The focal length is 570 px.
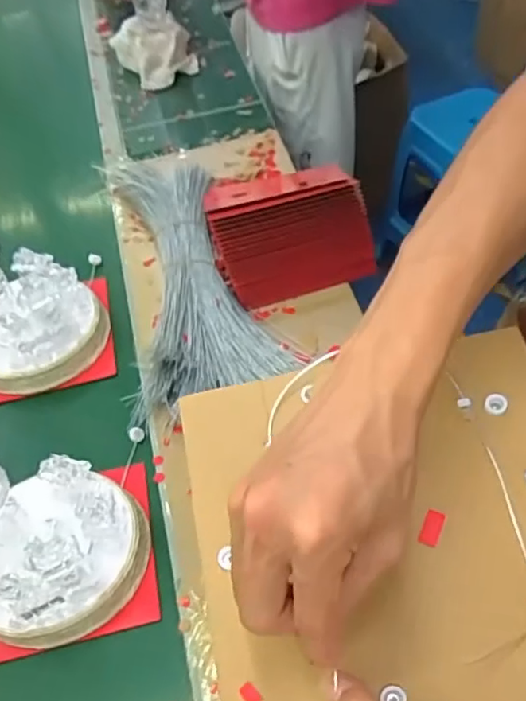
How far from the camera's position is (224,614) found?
0.28 metres

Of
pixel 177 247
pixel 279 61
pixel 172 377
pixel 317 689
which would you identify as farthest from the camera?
pixel 279 61

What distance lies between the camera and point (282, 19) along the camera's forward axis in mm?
1332

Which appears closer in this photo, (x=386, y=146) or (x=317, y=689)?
(x=317, y=689)

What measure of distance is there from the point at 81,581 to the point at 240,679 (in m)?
0.38

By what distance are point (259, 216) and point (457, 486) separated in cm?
64.2

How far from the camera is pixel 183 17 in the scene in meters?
1.72

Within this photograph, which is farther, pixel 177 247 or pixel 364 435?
pixel 177 247

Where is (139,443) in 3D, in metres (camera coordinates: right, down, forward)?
(-0.164, 0.132, 0.792)

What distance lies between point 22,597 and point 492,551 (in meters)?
0.49

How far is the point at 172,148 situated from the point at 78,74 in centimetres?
106.5

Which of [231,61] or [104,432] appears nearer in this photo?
[104,432]

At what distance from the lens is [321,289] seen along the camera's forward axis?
0.94 m

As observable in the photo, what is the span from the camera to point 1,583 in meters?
0.56

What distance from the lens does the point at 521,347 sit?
351 mm

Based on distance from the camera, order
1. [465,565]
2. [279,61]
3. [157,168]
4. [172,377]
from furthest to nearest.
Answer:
[279,61] → [157,168] → [172,377] → [465,565]

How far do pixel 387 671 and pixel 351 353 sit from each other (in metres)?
0.15

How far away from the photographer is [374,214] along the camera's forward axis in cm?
198.1

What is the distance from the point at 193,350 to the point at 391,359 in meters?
0.61

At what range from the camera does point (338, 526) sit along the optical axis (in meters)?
0.20

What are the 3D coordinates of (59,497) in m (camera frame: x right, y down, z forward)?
(-0.239, 0.180, 0.690)

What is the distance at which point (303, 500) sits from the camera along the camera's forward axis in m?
0.20

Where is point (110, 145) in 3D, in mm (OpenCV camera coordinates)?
(-289, -379, 1305)
